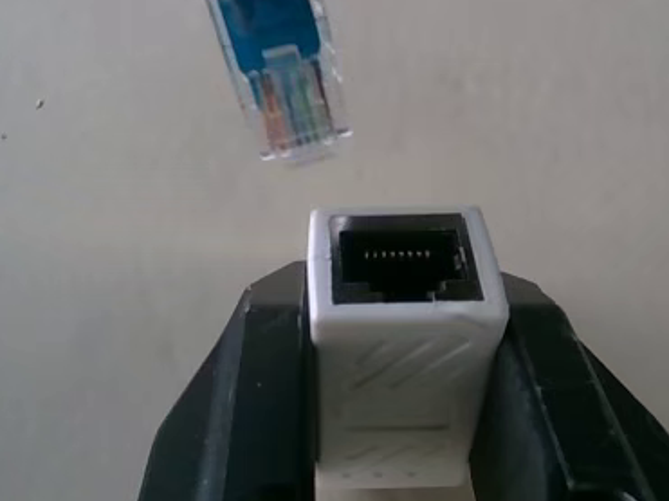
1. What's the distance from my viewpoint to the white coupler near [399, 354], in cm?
The depth is 7.6 centimeters.
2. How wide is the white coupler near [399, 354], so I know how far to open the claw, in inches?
Roughly 0.7 inches.
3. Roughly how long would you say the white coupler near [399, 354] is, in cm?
I'd guess 3.5 centimeters.
